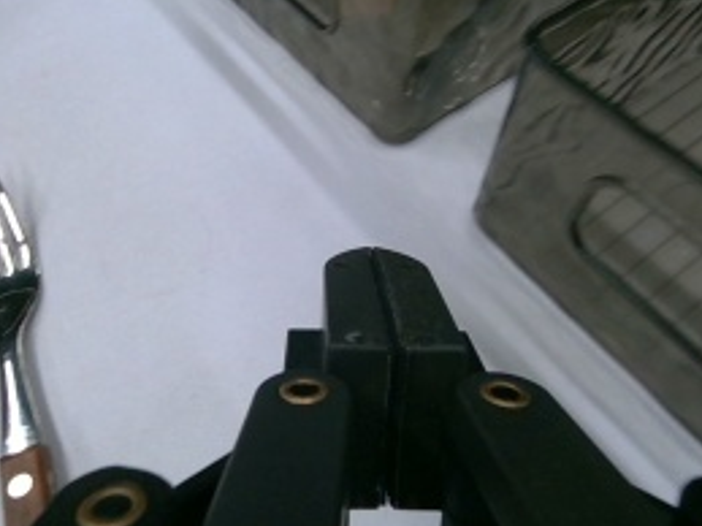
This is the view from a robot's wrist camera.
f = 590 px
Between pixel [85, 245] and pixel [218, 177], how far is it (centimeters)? 5.4
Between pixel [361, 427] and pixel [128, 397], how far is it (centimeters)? 12.5
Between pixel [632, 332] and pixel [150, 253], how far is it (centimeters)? 15.4
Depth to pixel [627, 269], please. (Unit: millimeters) 198
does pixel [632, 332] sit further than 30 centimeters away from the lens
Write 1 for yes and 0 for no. 0
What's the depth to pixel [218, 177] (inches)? 8.6
